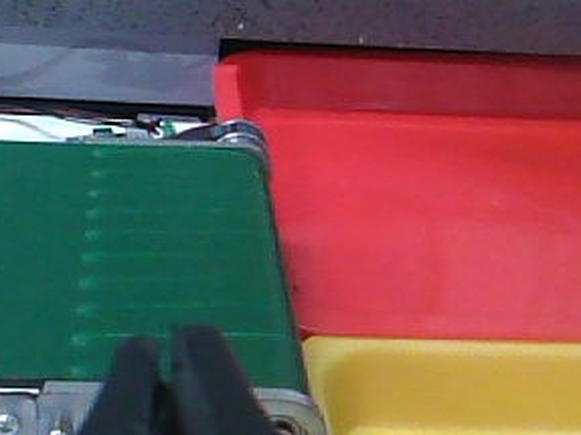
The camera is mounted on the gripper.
Q1. Camera-to-point at column 108, row 361 range?
(a) 46 cm (b) 29 cm
A1. (b)

Q2. Please report the distance between the lens and the point at column 7, row 205.
(a) 36 cm (b) 20 cm
A2. (a)

Q3. How far does the camera sit from the point at column 353, row 112?
(a) 122 cm (b) 250 cm (c) 512 cm (d) 59 cm
A3. (d)

Q4. depth check: the point at column 571, row 290 beyond the point at column 5, row 11?
(a) No (b) Yes
A4. (a)

Q5. Can you tell how far the point at column 67, row 17 is from the camera?
(a) 39 cm (b) 77 cm (c) 54 cm
A5. (c)

Q6. quick q: the point at column 181, row 183 under 20 cm from the cam?
(a) No (b) Yes
A6. (a)

